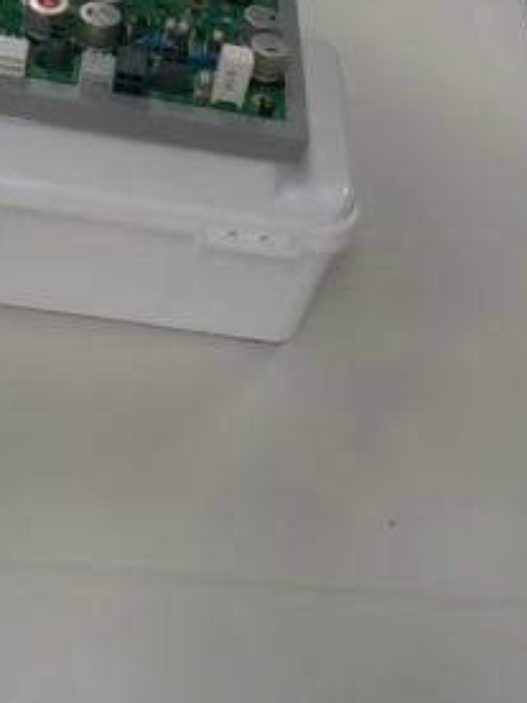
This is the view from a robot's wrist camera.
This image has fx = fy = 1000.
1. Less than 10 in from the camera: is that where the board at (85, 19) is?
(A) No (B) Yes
(A)
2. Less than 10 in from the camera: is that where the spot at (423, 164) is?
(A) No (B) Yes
(A)
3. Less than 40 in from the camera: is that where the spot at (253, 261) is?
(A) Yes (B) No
(A)
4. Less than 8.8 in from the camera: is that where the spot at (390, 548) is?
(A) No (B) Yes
(A)
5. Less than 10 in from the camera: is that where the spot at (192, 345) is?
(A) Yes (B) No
(B)
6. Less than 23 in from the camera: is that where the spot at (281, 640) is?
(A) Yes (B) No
(A)
